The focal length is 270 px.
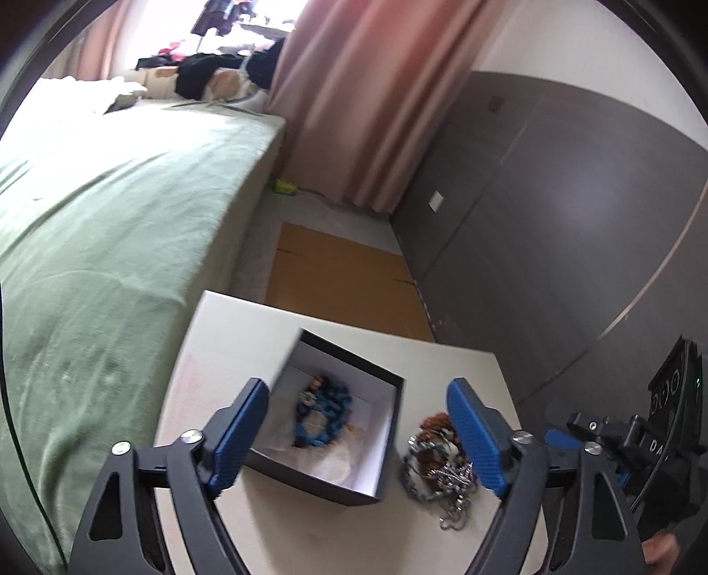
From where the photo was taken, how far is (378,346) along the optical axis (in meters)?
0.332

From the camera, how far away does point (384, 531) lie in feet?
0.585

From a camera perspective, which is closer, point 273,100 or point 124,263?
point 124,263

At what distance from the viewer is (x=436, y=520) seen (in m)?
0.199

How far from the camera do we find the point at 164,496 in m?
0.128

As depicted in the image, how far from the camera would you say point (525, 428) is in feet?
1.967

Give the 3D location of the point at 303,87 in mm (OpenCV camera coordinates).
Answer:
(-271, -1122, 1044)

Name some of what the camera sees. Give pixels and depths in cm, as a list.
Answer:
- blue beads [325,414]: 22.8 cm
- bench [248,327]: 27.2 cm

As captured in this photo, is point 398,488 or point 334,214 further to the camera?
point 334,214

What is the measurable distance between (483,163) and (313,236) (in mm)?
848

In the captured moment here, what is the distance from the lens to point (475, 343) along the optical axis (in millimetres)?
871

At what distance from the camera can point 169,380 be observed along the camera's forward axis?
0.702 feet

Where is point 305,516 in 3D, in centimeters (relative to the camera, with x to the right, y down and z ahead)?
(-4.1, 16.8, 16.8)

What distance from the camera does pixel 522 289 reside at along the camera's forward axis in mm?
726

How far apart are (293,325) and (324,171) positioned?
135.7 cm

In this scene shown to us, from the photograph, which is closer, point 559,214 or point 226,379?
point 226,379

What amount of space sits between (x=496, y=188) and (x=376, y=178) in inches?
30.54

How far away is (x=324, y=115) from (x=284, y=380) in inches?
55.77
